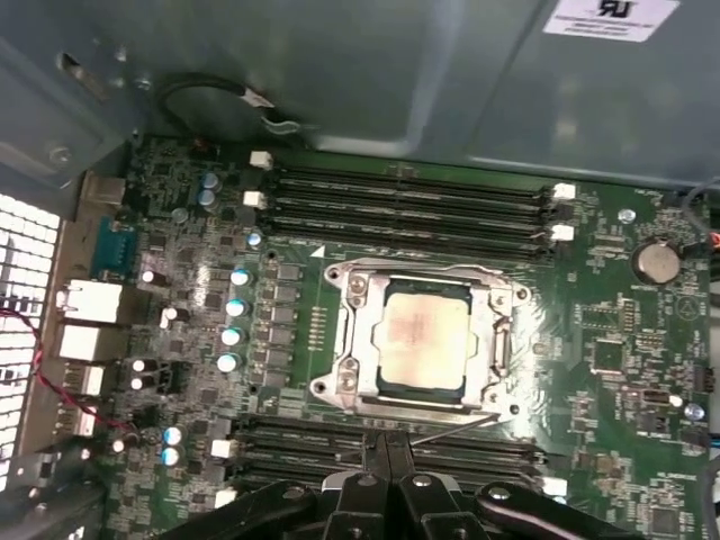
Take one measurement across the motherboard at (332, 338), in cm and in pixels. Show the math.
Physical span ~ 28.7 cm
Edges: (129, 338), (708, 338)
Span in the image = 708 - 129 = 579 px
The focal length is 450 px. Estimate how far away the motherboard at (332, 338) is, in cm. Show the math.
Distance from the camera = focal length * physical span / span in the image = 450 * 28.7 / 579 = 22.3 cm
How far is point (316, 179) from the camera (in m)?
0.226
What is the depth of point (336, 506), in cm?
10.1
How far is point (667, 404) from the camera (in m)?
0.212
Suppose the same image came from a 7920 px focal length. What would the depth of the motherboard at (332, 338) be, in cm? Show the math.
Distance from the camera = focal length * physical span / span in the image = 7920 * 28.7 / 579 = 392.6 cm
